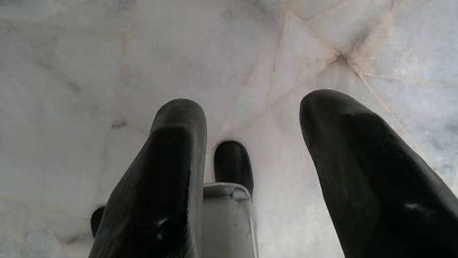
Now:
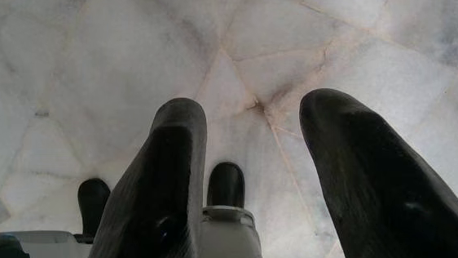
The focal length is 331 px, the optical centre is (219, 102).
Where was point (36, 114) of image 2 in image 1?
[113, 126]
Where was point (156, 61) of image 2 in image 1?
[224, 41]
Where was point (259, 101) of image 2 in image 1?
[340, 53]
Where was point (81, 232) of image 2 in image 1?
hidden
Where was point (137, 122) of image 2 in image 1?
[221, 106]
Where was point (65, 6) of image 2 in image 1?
[116, 11]
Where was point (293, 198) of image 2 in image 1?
hidden
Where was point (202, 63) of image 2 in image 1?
[272, 30]
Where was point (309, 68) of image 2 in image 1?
[381, 8]
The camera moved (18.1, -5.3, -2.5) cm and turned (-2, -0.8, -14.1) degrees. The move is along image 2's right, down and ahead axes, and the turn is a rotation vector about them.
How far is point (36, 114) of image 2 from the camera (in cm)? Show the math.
Match in image 1: (113, 126)
Lens distortion: small
Corrected for the turn = (113, 126) rotated by (2, 0.8, 14.1) degrees = (117, 89)
Parallax in x = 117 - 36 = 81 px
Pixels from centre = 117 - 219 = -102 px
Depth = (focal length * move right - pixels from centre * move ahead) / parallax = (331 * 18.1 - (-102) * (-2.5)) / 81 = (5991.1 - 255) / 81 = 5736.1 / 81 = 70.8 cm
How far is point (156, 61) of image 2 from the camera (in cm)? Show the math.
Match in image 1: (224, 41)
Lens distortion: small
Corrected for the turn = (224, 41) rotated by (2, 0.8, 14.1) degrees = (245, 33)
Parallax in x = 245 - 156 = 89 px
Pixels from centre = 245 - 219 = 26 px
Depth = (focal length * move right - pixels from centre * move ahead) / parallax = (331 * 18.1 - 26 * (-2.5)) / 89 = (5991.1 - (-65)) / 89 = 6056.1 / 89 = 68.0 cm
